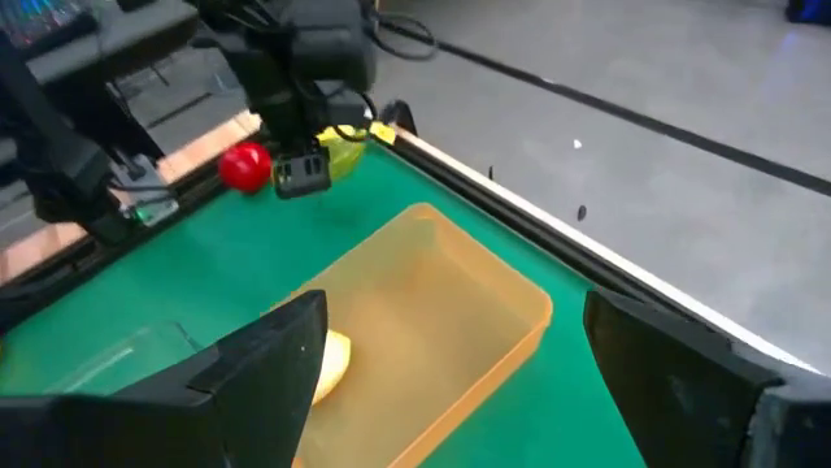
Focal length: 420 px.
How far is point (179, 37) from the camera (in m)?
0.80
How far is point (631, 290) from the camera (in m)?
0.40
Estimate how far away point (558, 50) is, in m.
2.29
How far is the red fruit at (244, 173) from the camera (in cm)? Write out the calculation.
True span: about 6.9 cm
Endpoints: (244, 142), (244, 191)
Span in the image = 191 - 142 = 49 px
Depth = focal length * true span / span in the image = 420 * 6.9 / 49 = 59.1 cm
